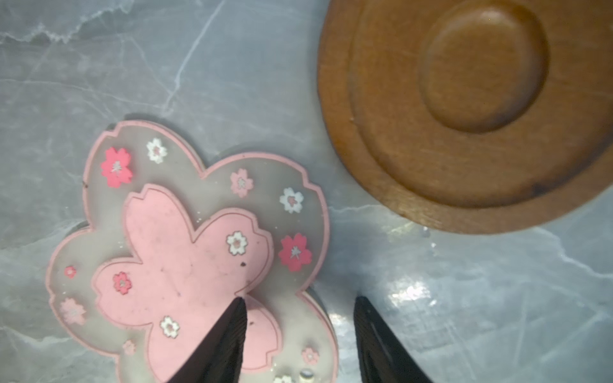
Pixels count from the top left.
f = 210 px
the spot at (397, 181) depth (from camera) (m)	0.079
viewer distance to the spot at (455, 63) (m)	0.075
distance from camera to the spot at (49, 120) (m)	0.106
